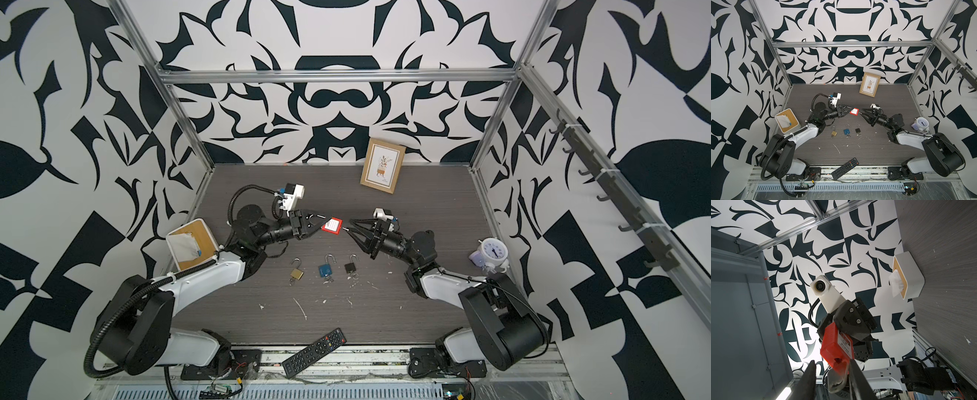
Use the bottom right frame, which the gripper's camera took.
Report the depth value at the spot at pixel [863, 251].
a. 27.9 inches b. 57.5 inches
a
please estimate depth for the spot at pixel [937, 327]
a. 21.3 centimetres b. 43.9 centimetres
b
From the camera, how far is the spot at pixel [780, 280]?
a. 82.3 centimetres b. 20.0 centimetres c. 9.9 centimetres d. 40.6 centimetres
a
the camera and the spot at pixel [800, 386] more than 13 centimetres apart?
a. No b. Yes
a
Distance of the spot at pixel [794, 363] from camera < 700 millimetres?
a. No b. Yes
a
